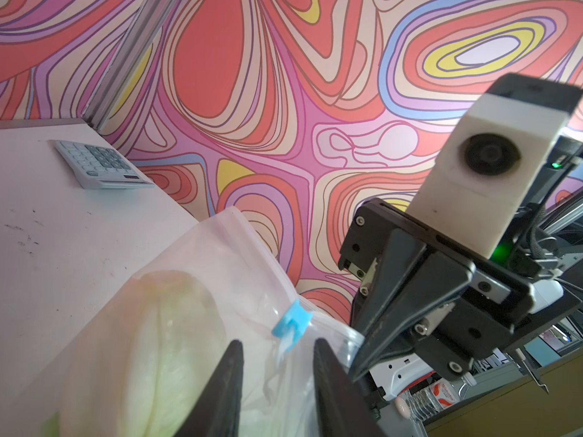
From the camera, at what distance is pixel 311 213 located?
683 mm

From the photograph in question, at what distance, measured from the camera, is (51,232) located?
33.3 cm

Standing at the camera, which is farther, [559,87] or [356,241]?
[356,241]

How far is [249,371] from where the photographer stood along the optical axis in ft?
0.318

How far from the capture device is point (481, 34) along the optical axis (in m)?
0.534

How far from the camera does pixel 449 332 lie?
159mm

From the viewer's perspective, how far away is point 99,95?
1.824ft

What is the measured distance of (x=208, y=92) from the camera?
57.7 centimetres

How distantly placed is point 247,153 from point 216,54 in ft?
0.719

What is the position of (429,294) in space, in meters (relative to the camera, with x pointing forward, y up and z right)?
(0.126, -0.035, 0.068)

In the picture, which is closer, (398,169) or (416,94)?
(416,94)

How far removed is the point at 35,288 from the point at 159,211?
0.272 metres

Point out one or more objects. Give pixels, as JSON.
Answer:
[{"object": "bag", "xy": [229, 257]}, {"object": "slider", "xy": [292, 321]}]

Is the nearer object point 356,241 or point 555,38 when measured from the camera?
point 356,241

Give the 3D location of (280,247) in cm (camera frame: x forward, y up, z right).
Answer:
(72.2, -8.0, -3.4)

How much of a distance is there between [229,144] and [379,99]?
37.5 cm

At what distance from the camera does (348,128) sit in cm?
60.3

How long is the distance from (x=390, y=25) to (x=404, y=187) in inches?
13.58
